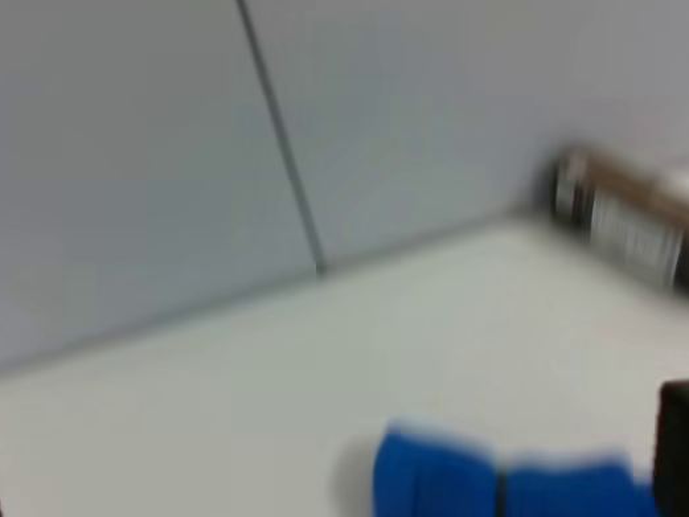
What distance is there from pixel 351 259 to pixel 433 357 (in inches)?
4.82

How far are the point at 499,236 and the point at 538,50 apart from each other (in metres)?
0.154

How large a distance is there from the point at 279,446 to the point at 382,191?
8.35 inches

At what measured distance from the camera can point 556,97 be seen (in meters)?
0.622

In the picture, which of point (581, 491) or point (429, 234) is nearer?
point (581, 491)

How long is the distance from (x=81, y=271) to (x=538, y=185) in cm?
37.3

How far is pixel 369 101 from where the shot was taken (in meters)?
0.574

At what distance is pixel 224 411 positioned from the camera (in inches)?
22.90

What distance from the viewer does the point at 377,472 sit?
1.586 ft

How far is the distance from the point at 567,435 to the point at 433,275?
0.168 m

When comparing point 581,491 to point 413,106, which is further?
point 413,106

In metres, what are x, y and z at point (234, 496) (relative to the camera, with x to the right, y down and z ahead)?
(-0.072, 0.156, 0.533)

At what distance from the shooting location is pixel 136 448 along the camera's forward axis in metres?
0.570

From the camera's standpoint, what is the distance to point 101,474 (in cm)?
55.9

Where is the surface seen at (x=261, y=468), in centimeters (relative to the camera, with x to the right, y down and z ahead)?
(-5.6, 14.1, 54.5)

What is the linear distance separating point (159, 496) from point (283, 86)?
288 millimetres

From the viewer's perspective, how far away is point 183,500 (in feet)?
1.761

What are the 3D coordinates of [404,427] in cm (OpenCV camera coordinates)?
(4.0, 11.5, 55.2)

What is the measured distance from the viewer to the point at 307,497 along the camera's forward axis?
1.725 feet

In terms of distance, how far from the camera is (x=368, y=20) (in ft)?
1.739
